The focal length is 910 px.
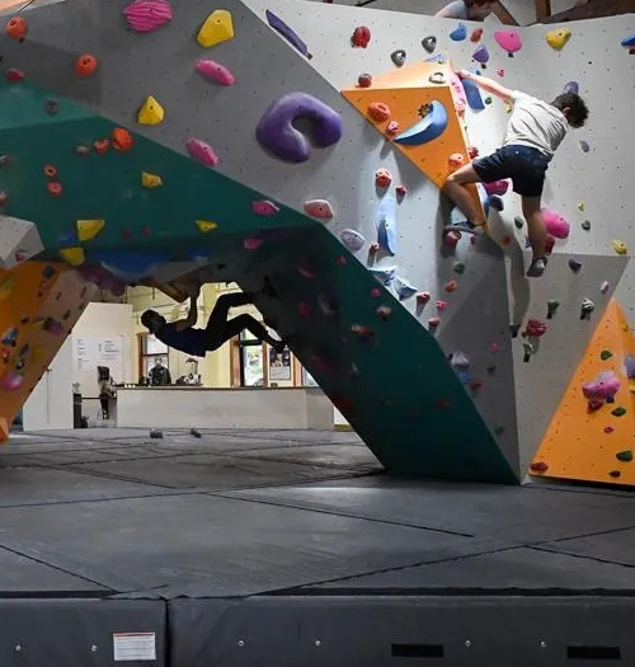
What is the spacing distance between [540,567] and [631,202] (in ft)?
9.91

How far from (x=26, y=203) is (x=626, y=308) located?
356 cm

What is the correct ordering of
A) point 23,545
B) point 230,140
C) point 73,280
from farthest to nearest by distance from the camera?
1. point 73,280
2. point 230,140
3. point 23,545

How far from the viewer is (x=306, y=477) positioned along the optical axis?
601cm

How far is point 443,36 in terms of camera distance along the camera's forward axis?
528 cm

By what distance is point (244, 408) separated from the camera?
38.7 ft

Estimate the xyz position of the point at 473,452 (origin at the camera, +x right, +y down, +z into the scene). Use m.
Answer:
(0.91, 0.69, 5.31)

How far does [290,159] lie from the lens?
15.8ft

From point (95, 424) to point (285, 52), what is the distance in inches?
403

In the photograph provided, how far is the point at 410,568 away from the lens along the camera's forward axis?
2.96m

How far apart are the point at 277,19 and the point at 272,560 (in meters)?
3.01

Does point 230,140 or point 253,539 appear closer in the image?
point 253,539

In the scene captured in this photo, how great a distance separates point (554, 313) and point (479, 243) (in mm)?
602

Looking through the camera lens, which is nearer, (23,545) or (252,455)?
(23,545)

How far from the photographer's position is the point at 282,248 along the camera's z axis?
17.1 ft

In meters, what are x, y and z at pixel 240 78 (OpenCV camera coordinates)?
(-0.41, -1.35, 4.80)

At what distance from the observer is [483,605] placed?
2506mm

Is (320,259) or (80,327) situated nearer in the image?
(320,259)

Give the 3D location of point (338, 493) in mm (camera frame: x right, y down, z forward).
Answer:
(116, 880, 5041)

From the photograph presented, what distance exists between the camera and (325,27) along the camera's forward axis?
196 inches

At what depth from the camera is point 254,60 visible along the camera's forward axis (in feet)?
15.8

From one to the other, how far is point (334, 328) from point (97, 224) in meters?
1.49

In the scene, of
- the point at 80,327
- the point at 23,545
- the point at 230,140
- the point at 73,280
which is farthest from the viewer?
the point at 80,327
